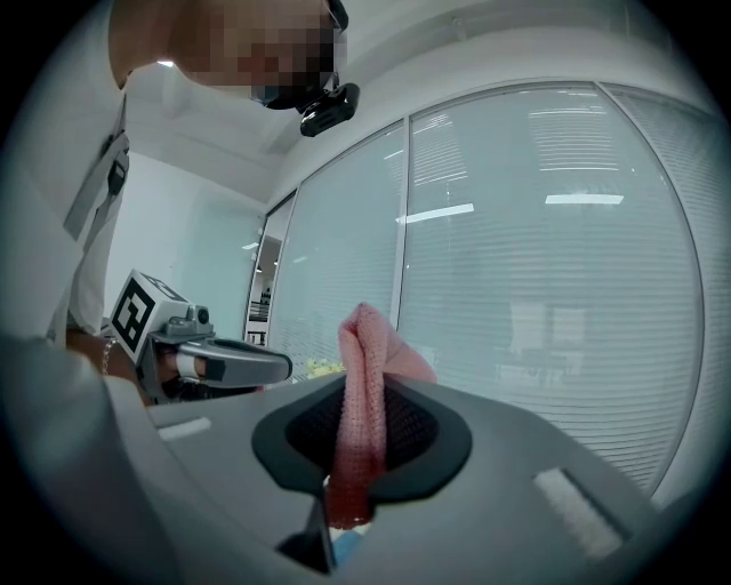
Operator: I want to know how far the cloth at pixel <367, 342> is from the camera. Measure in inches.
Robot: around 4.2 inches
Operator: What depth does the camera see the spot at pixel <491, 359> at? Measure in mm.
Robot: around 387 millimetres
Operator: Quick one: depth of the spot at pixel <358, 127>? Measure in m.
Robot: around 1.057 metres
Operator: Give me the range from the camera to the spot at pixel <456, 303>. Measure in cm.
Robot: around 48.1 centimetres
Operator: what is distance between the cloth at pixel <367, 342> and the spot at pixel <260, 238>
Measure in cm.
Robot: around 252.4 centimetres
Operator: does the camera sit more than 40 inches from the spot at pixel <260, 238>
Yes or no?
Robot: yes
